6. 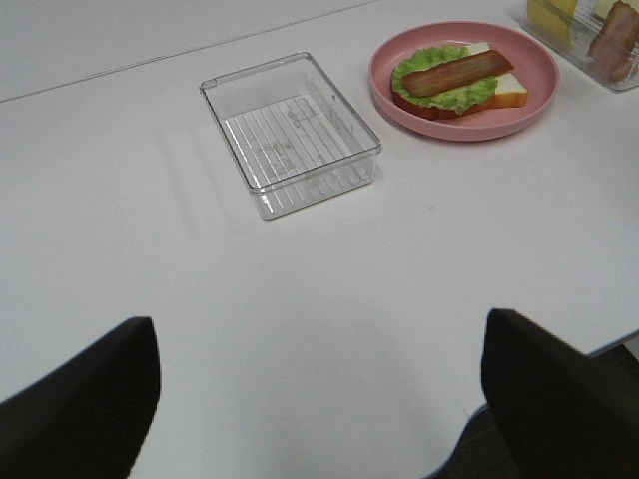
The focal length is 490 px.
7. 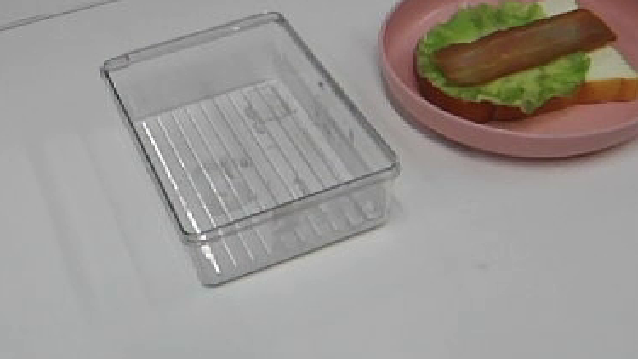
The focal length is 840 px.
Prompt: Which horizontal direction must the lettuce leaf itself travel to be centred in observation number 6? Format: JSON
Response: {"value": "left"}

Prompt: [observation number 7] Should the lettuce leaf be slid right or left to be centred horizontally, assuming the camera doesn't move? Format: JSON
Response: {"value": "left"}

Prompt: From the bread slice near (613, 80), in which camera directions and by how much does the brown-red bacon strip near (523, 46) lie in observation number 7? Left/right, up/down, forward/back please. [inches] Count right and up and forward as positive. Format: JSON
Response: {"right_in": -2.2, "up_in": 1.0, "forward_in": 0.6}

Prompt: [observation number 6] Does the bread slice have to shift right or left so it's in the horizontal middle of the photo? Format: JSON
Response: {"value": "left"}

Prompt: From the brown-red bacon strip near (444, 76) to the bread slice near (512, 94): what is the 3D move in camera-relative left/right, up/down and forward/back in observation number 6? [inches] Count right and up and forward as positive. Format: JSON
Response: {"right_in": 2.8, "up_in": -0.9, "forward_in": -0.5}

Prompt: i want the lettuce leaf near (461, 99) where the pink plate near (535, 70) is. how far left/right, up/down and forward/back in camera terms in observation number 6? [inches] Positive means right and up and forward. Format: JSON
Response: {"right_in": 3.9, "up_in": 1.7, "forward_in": 1.6}

